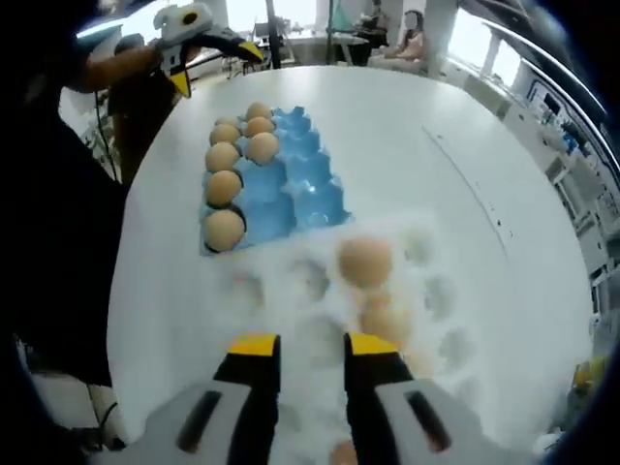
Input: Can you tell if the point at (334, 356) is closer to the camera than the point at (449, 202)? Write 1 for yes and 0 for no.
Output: 1
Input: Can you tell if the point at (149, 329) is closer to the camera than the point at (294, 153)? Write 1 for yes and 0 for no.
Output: 1
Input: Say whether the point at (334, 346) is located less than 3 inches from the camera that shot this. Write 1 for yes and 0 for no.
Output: 0
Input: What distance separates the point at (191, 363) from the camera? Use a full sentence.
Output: The point at (191, 363) sits 5.5 inches from the camera.
